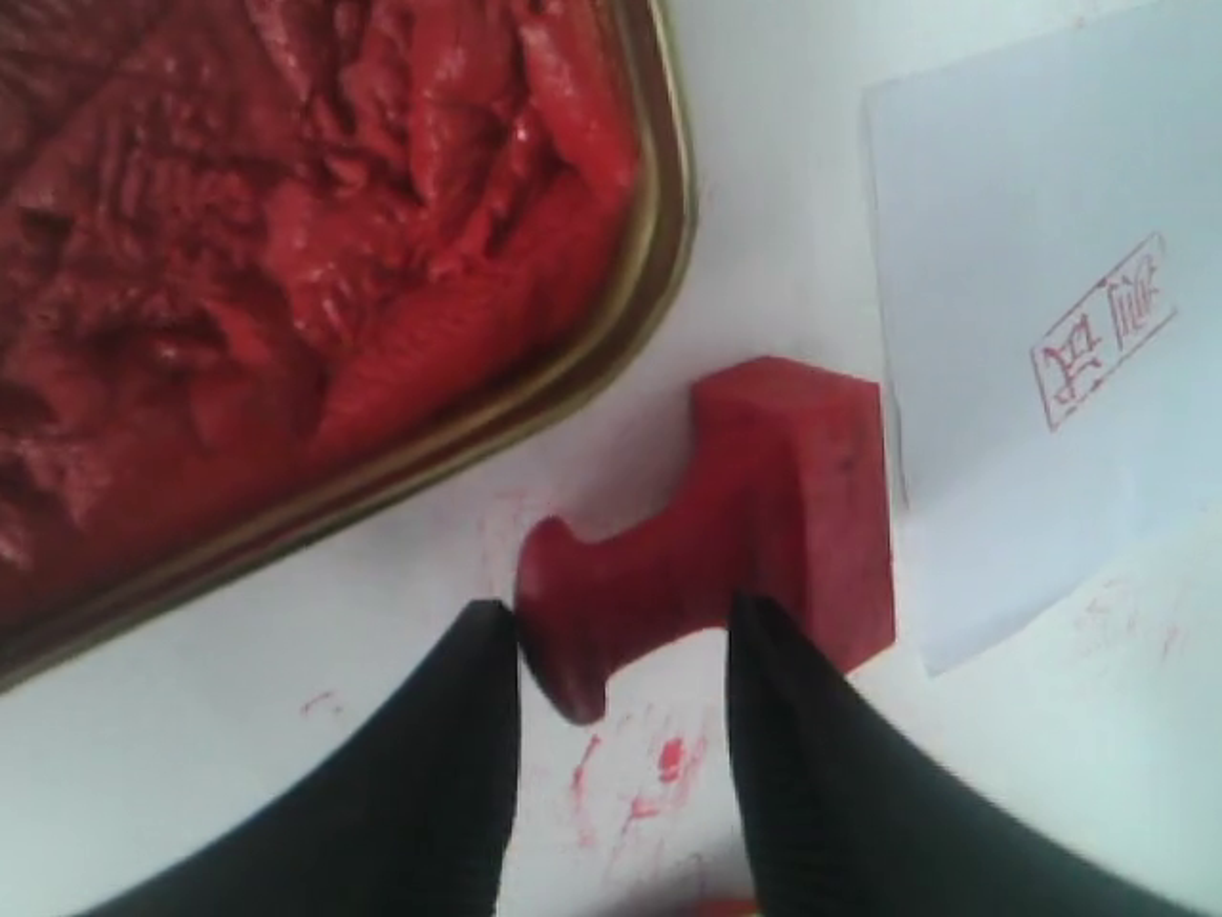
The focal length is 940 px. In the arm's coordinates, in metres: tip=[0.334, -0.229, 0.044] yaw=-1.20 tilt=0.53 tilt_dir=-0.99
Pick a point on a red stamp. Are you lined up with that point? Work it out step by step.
Red stamp: at (783, 497)
Where the gripper would land: (613, 660)
Offset right in the image ~ 0.022 m
Offset up in the image ~ 0.020 m
Image right, in the arm's axes = (cos(yaw), sin(yaw)) = (cos(-1.20), sin(-1.20)) = (0.362, -0.932)
Image up, in the arm's axes = (-sin(yaw), cos(yaw)) = (0.932, 0.362)
Move = offset right * image right + offset up * image up = 0.022 * (0.362, -0.932) + 0.020 * (0.932, 0.362) = (0.027, -0.013) m
New position = tip + move = (0.334, -0.229) + (0.027, -0.013) = (0.361, -0.242) m
Distance to move = sqrt(0.027**2 + (-0.013)**2) = 0.030 m
Lined up (within 0.02 m)? 0.030 >= 0.02, so no
